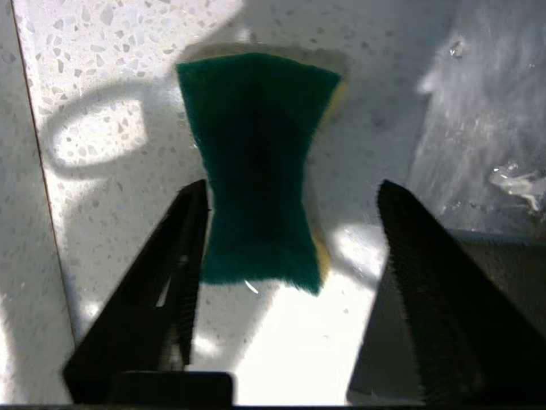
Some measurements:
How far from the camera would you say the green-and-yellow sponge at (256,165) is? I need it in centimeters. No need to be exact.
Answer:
Approximately 14 centimeters.
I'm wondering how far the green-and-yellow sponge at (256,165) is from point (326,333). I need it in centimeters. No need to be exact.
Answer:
About 10 centimeters.
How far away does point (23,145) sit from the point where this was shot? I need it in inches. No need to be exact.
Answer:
It's roughly 6 inches from the lens.
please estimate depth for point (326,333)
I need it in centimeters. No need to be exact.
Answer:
The camera is 19 centimeters from point (326,333).
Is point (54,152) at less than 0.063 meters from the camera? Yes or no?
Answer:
no
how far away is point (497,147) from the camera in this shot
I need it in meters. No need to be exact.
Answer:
Somewhere near 0.35 meters.
